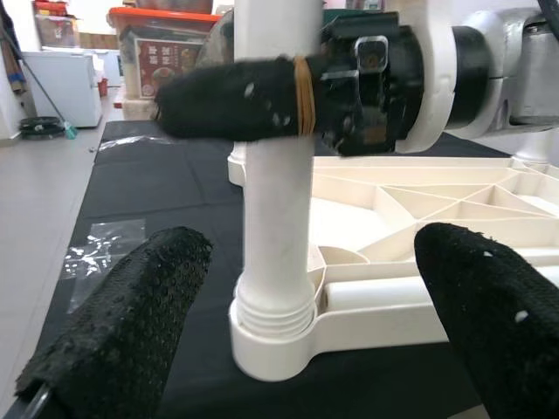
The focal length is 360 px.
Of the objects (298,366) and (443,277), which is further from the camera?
(298,366)

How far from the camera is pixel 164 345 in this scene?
70 millimetres

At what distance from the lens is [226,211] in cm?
45.8

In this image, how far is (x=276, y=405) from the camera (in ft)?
0.75

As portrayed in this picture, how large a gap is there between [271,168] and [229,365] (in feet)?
0.46

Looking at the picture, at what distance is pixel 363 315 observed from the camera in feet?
0.83

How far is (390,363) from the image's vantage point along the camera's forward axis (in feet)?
0.84

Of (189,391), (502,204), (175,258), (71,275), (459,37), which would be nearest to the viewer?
(175,258)

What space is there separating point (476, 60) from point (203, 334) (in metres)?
0.24

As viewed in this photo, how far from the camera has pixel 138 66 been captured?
4.033ft

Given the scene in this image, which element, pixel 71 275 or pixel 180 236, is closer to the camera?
pixel 180 236

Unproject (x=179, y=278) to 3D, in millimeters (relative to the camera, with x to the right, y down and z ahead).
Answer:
(-23, 16, 81)

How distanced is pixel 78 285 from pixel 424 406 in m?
0.31

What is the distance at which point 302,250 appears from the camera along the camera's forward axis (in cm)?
22.0

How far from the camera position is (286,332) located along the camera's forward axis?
0.746 ft

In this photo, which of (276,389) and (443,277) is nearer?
(443,277)

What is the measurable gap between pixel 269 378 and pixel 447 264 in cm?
17.9

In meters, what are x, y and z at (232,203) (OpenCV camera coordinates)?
(-0.066, -0.006, 0.481)

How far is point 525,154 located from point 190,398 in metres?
0.70

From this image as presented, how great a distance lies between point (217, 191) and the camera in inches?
20.34

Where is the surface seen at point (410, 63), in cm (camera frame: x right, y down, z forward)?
(5.1, -5.8, 14.0)

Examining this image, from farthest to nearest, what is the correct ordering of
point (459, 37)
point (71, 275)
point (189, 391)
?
point (71, 275)
point (189, 391)
point (459, 37)
